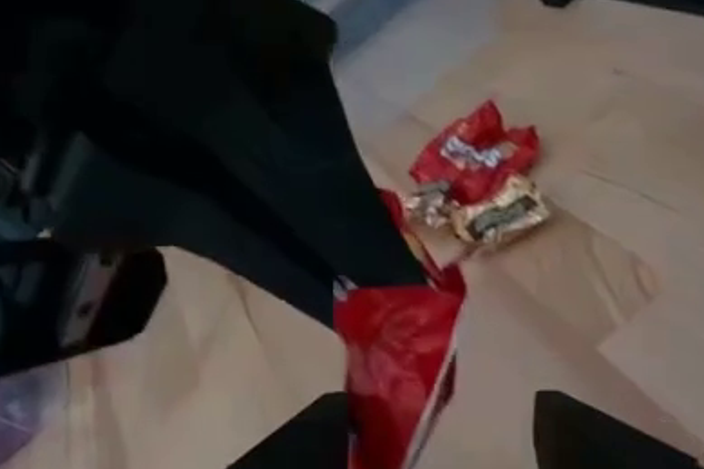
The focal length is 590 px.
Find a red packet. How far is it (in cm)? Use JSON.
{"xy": [478, 151], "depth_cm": 35.5}
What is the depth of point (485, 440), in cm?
25.6
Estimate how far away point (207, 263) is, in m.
0.473
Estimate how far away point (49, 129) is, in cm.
12.8
